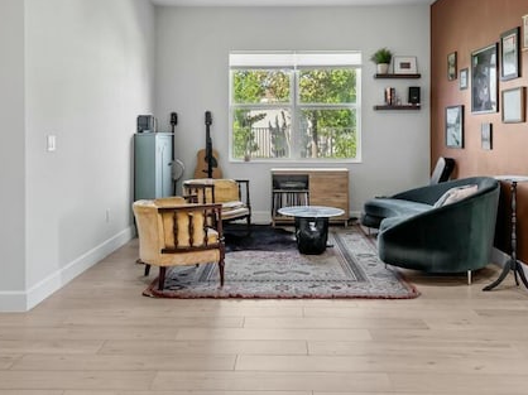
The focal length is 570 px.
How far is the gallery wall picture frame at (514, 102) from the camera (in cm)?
467.6
